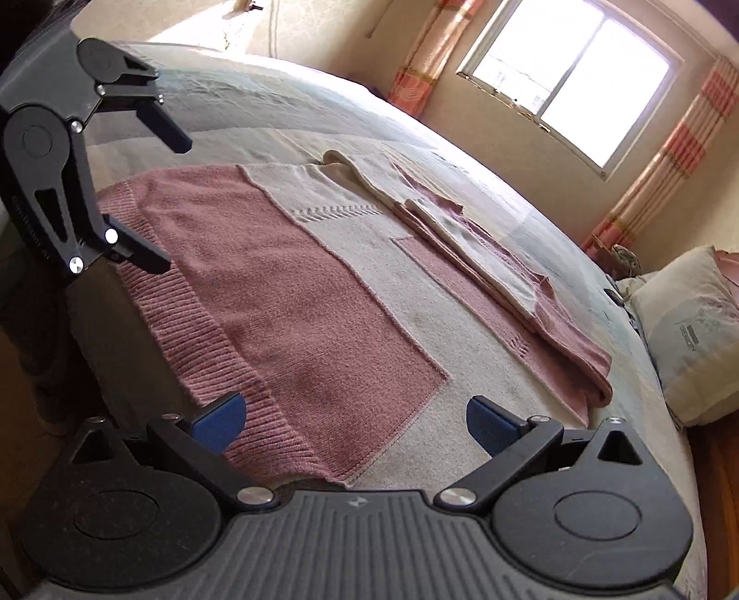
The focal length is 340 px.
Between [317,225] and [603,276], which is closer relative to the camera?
[317,225]

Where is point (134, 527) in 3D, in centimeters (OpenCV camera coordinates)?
(-3.9, 3.7, 4.2)

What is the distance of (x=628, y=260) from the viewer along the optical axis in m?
1.457

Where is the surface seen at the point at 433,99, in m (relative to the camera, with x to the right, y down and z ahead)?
(0.603, -1.741, 2.322)

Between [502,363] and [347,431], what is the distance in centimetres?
18.4

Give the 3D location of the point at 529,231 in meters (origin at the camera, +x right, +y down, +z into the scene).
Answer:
(0.446, -0.222, 0.801)

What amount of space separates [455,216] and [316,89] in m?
0.658

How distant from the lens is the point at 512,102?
2075mm

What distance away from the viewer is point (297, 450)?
0.161 meters

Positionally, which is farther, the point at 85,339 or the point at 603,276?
the point at 603,276

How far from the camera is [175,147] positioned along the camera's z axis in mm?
209

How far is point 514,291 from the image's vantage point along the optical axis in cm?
40.9

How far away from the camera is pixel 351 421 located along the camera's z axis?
0.188 m

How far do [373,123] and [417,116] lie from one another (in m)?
1.918

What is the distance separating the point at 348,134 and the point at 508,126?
2.180 m

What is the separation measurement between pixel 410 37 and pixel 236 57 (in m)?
2.016

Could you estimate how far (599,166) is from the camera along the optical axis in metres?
1.897

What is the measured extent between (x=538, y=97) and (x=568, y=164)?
1.944 ft

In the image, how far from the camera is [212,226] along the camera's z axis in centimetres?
24.8

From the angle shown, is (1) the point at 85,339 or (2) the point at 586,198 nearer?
(1) the point at 85,339

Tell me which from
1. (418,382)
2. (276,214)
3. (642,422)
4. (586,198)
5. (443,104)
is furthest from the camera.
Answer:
(443,104)

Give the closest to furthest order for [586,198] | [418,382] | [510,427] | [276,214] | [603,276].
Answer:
[510,427] < [418,382] < [276,214] < [603,276] < [586,198]

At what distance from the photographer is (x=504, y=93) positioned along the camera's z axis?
82.98 inches
